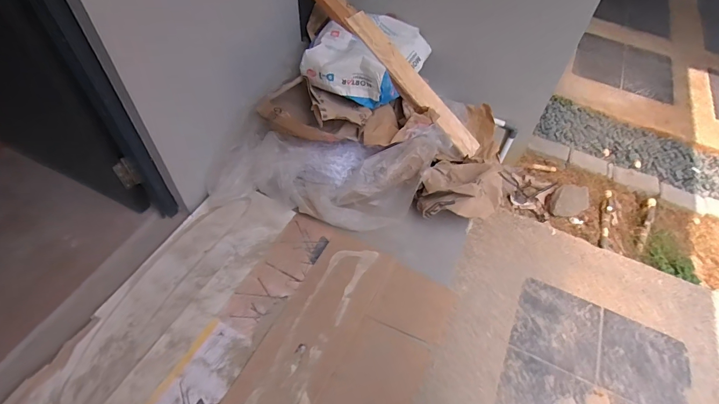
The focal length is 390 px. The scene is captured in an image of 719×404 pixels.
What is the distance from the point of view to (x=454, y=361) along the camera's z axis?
48.56 inches

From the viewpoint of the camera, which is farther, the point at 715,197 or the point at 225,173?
the point at 715,197

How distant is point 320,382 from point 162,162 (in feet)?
2.54

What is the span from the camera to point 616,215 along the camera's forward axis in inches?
66.44

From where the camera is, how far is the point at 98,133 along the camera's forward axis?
1.05 m

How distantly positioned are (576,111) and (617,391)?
55.45 inches

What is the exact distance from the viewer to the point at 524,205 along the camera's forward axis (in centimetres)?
167.0

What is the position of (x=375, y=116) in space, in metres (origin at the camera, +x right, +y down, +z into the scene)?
(0.058, -0.302, 1.366)

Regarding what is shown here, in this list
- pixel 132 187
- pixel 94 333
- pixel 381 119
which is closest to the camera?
pixel 94 333

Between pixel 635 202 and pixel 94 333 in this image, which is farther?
pixel 635 202

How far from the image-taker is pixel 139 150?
1.09 m

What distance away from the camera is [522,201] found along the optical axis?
1674mm

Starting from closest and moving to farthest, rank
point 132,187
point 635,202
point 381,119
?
1. point 132,187
2. point 381,119
3. point 635,202

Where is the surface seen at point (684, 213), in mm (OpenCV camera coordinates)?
(1460, 52, 1719)

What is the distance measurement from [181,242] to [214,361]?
1.345 ft

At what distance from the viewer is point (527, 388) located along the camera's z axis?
1.20m

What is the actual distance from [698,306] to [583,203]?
0.53 meters

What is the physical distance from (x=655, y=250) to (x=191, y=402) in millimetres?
1805

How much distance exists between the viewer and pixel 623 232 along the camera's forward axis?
5.369 ft

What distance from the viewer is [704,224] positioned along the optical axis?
5.557 feet

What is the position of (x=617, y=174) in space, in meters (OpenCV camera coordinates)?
(1.215, -0.128, 1.806)

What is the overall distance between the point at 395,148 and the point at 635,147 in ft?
4.55

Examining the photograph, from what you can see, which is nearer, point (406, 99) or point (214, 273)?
point (214, 273)
